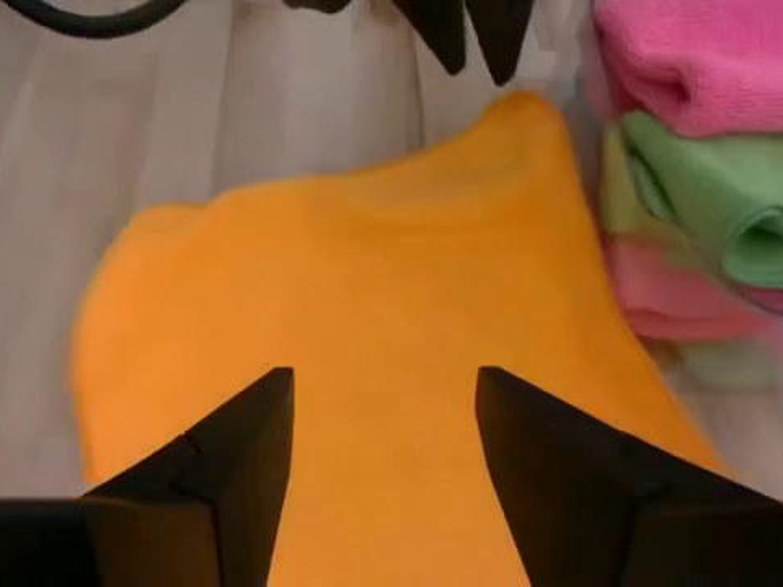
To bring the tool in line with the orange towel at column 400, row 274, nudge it right.
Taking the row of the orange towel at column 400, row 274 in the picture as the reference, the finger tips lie below it.
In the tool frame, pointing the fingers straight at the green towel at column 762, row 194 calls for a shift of 15.7 centimetres to the right and 2.0 centimetres up.
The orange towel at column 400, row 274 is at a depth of 30.4 centimetres.
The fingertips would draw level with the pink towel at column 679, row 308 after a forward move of 12.9 centimetres.
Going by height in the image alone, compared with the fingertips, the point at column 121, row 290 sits higher.
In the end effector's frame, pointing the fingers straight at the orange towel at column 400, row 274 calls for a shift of 2.1 centimetres to the right and 4.0 centimetres down.
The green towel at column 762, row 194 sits 19.5 centimetres from the gripper's fingertips.
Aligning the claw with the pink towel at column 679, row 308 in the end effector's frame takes 14.4 centimetres to the right and 3.5 centimetres down.
